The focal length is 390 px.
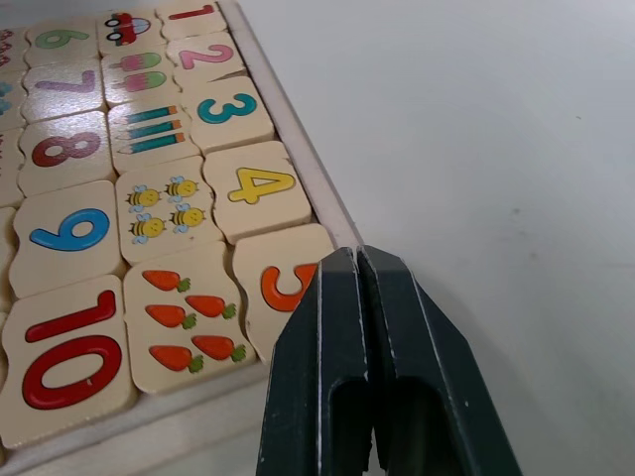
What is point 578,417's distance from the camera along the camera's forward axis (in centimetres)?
9.0

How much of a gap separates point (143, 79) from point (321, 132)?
7.5 centimetres

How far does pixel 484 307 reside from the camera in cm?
10.5

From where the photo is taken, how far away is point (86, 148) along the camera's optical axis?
13.1 centimetres

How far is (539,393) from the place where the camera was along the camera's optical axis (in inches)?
3.66

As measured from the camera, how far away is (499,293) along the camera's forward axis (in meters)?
0.108

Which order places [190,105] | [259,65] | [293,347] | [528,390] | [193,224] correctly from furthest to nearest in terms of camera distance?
[259,65]
[190,105]
[193,224]
[528,390]
[293,347]

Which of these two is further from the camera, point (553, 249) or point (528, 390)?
point (553, 249)

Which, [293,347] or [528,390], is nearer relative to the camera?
[293,347]

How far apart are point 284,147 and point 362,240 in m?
0.044

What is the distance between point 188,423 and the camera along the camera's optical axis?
0.086 metres

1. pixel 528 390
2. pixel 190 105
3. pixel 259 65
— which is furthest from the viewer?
pixel 259 65

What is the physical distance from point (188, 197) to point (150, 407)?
6.0 centimetres

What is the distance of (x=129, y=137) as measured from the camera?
13.4cm

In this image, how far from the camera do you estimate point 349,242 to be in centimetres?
11.4

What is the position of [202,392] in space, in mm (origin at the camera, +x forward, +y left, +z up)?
(89, 27, -36)

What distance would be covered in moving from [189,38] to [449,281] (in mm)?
151

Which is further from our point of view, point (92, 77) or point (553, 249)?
point (92, 77)

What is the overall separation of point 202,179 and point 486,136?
0.337ft

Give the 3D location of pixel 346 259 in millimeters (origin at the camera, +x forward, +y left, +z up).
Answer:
(95, -6, -6)

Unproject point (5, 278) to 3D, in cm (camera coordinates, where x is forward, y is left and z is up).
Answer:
(10.4, 8.5, -1.2)

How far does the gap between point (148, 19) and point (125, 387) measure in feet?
0.555

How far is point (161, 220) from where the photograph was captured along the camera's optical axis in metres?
0.114
